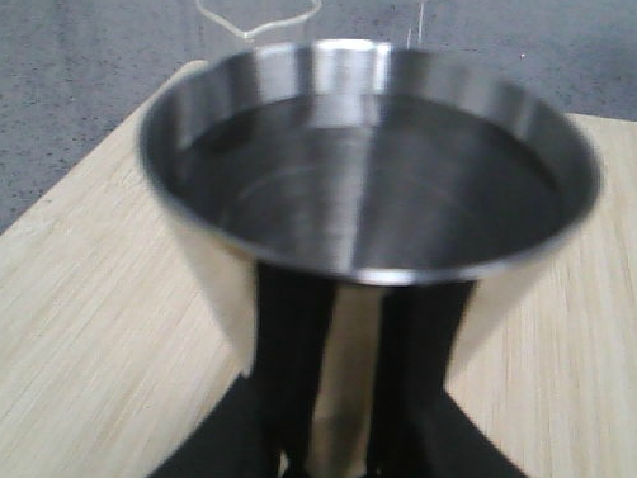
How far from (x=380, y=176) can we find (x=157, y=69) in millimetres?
324

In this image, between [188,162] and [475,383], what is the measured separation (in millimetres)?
133

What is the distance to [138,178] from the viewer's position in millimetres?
260

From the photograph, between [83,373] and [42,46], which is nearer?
[83,373]

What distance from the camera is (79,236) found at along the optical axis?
0.230 m

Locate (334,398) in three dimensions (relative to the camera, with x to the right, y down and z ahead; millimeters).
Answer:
(2, 17, 67)

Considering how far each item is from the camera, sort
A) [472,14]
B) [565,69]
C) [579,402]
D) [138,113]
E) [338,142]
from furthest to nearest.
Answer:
[472,14]
[565,69]
[138,113]
[579,402]
[338,142]

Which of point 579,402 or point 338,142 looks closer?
point 338,142

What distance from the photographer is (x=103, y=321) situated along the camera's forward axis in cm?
20.0

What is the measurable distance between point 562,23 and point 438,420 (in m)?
0.453

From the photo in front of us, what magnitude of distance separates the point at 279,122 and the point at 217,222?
0.054ft

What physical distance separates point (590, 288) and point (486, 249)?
15.0 cm

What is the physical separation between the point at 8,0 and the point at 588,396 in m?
0.468

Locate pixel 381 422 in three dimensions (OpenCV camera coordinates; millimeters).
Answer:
(7, 21, 74)

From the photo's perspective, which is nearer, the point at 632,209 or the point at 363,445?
the point at 363,445

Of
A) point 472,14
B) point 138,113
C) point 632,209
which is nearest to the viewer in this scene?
point 632,209

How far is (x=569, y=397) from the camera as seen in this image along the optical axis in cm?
18.0

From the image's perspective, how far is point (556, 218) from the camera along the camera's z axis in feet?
0.226

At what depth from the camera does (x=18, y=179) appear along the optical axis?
289 mm

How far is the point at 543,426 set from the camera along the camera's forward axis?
17.3cm

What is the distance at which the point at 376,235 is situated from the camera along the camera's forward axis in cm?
9.3

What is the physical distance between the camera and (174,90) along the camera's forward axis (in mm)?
74

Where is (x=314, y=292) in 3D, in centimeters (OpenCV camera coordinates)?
(0.0, 0.4, 5.2)
